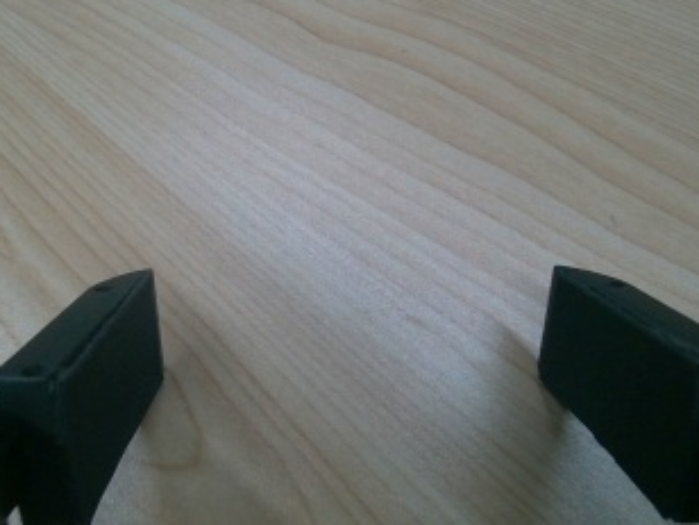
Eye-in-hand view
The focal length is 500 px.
I need the actual distance from the spot at pixel <312, 17> to the spot at pixel <64, 296>, not the on-screen one.
Answer:
~11.3 centimeters
Find the depth of the spot at pixel <548, 142>.
Answer:
~13.7 centimeters
Tell me the distance from the viewpoint to the spot at pixel <427, 323>.
Answer:
~10.8 centimeters
Report the depth value at the spot at pixel <64, 296>.
Answer:
~10.5 centimeters
What's the range from the camera to the spot at pixel <314, 342>?
Answer:
~10.4 centimeters
Which is closest to the camera between the spot at pixel <312, 17> and the spot at pixel <382, 439>?
Answer:
The spot at pixel <382, 439>
how far is it the spot at pixel <573, 498> to the spot at pixel <427, 323>
Answer:
~4.1 centimeters
